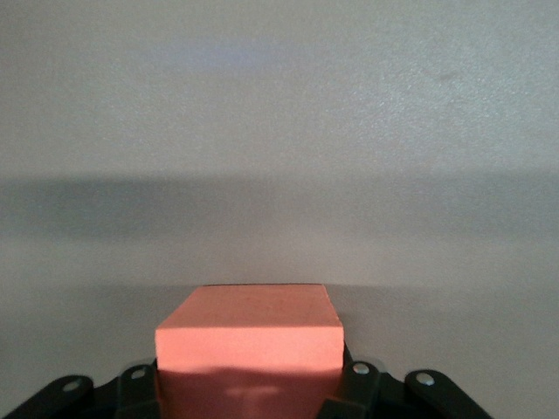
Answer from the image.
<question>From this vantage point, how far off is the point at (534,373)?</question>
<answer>17 centimetres</answer>
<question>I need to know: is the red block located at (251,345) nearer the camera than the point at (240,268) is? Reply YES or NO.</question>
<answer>YES</answer>
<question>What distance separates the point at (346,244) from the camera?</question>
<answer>16 centimetres</answer>
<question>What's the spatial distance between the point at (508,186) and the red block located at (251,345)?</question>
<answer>13 centimetres</answer>
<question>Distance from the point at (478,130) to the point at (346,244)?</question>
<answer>8 centimetres</answer>
